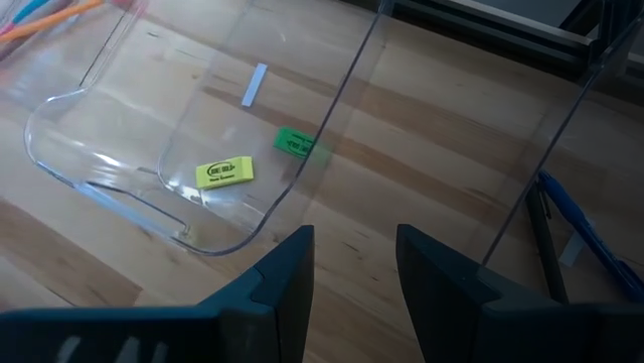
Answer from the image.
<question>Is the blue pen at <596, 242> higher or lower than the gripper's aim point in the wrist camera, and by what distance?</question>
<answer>6.8 centimetres down</answer>
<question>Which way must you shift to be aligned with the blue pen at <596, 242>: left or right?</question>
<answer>right</answer>
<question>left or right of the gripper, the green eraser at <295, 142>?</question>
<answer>left</answer>
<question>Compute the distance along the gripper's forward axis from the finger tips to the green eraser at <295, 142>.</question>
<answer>17.8 centimetres</answer>
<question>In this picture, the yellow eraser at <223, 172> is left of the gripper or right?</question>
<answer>left</answer>
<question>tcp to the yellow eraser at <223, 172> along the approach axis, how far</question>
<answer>17.2 centimetres</answer>
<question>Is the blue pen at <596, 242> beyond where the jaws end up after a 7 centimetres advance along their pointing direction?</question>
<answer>yes</answer>
